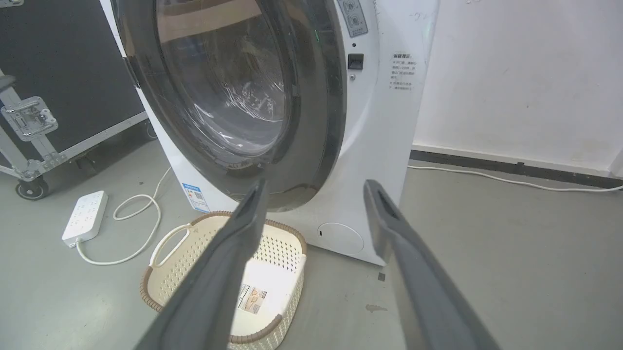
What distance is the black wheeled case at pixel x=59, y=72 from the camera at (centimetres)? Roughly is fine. 83 cm.
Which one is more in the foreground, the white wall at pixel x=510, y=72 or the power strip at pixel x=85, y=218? The white wall.
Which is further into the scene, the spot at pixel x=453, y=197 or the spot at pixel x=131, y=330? The spot at pixel x=453, y=197.
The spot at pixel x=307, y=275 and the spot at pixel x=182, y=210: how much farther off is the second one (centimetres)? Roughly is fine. 22 cm.
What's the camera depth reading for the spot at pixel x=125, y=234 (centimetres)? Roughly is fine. 76 cm.
